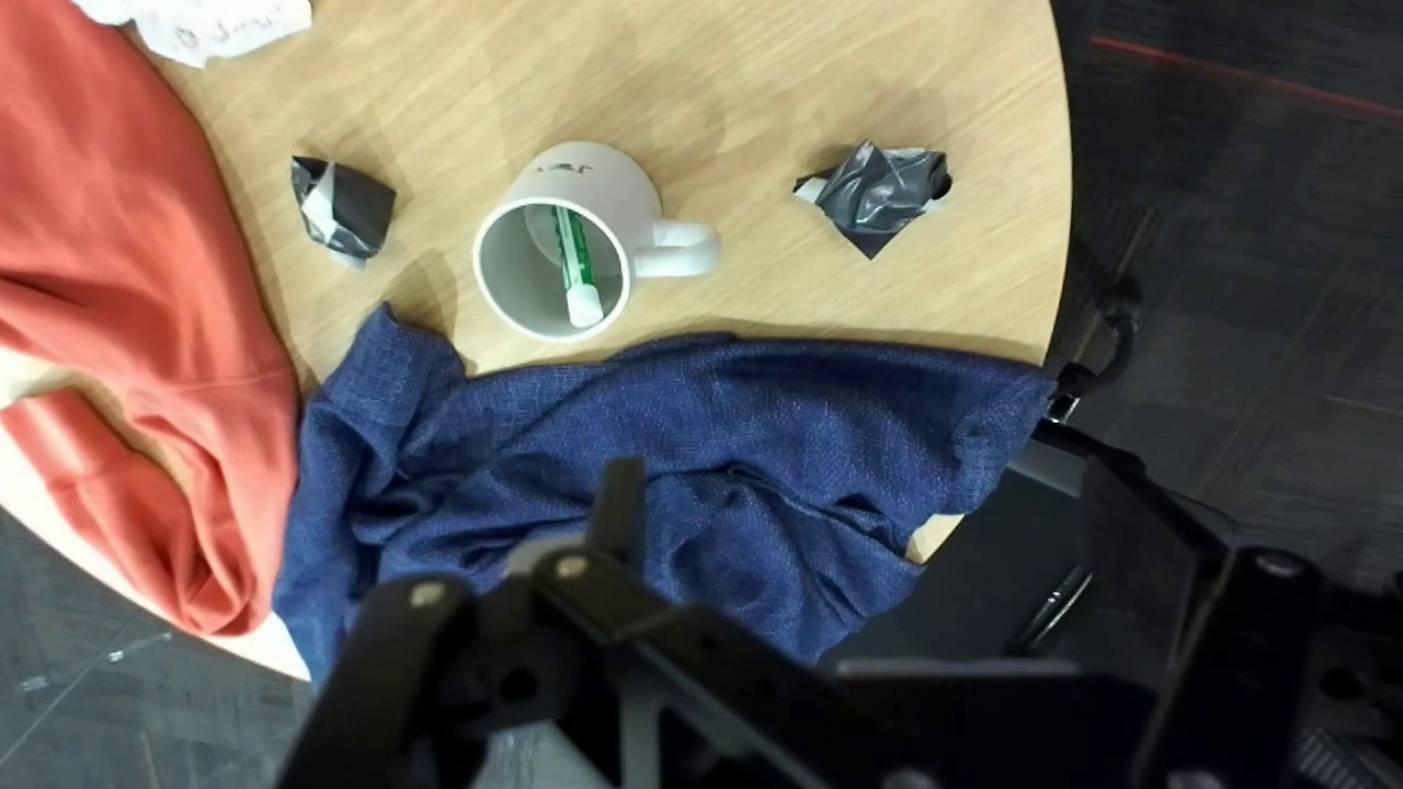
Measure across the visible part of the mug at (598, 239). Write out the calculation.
Actual size ≈ 12.5 cm
Edges: (519, 329), (650, 182)
Size in pixels = √((650 − 519)² + (329 − 182)²) = 197 px
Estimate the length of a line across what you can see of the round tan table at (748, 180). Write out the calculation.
Actual size ≈ 55.5 cm
Edges: (230, 192), (1071, 174)
Size in pixels = √((1071 − 230)² + (192 − 174)²) = 841 px
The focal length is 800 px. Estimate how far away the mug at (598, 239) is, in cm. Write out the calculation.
Depth = focal length × actual size ÷ size in pixels = 800 × 12.5 ÷ 197 = 50.8 cm
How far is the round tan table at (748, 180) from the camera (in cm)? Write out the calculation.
Depth = focal length × actual size ÷ size in pixels = 800 × 55.5 ÷ 841 = 52.8 cm
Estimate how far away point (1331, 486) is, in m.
1.56
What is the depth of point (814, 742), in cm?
7.4
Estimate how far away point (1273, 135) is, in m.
1.23
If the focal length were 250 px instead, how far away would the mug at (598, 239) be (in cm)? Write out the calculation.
Depth = focal length × actual size ÷ size in pixels = 250 × 12.5 ÷ 197 = 15.9 cm
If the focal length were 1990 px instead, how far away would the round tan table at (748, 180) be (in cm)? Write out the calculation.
Depth = focal length × actual size ÷ size in pixels = 1990 × 55.5 ÷ 841 = 131.3 cm
